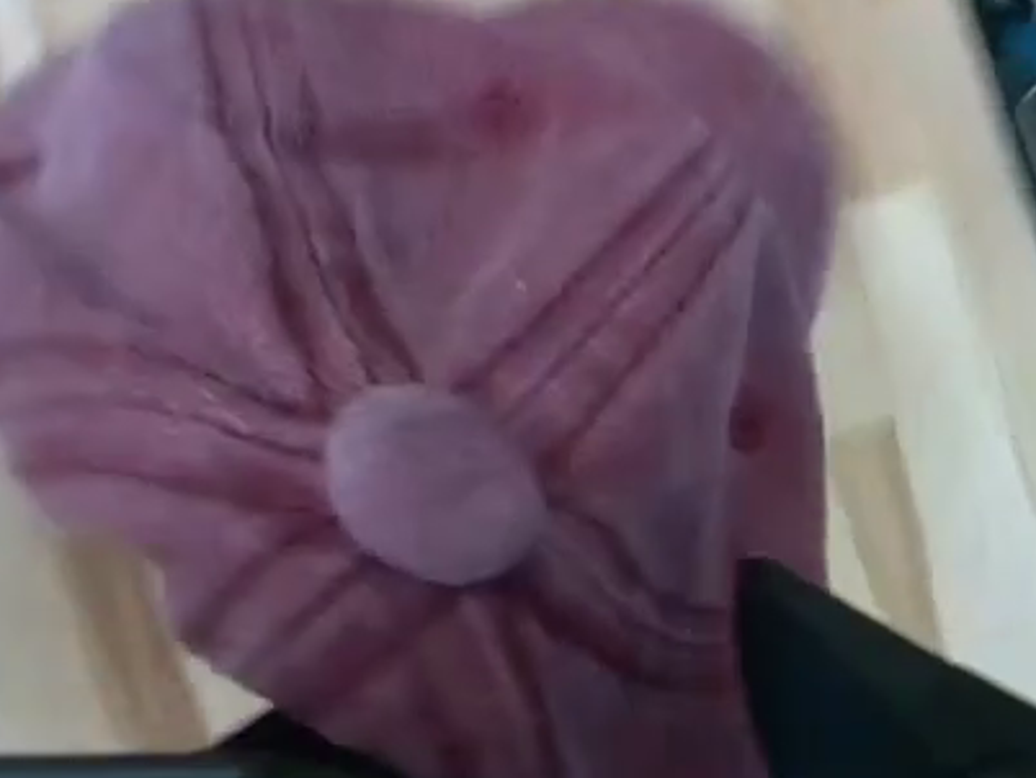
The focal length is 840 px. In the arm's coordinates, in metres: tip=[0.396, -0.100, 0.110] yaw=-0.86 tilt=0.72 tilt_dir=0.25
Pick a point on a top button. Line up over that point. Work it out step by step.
Top button: at (434, 483)
Spot straight below the gripper: (645, 597)
Offset right in the image ≈ -0.031 m
Offset up in the image ≈ 0.008 m
Image right, in the arm's axes = (cos(yaw), sin(yaw)) = (cos(-0.86), sin(-0.86)) = (0.652, -0.758)
Image up, in the arm's axes = (-sin(yaw), cos(yaw)) = (0.758, 0.652)
Move = offset right × image right + offset up × image up = -0.031 × (0.652, -0.758) + 0.008 × (0.758, 0.652) = (-0.014, 0.029) m
New position = tip + move = (0.396, -0.100) + (-0.014, 0.029) = (0.382, -0.071) m
Length of the move = √((-0.014)² + 0.029²) = 0.032 m
Lined up before moving (within 0.02 m)? 0.032 ≥ 0.02, so no
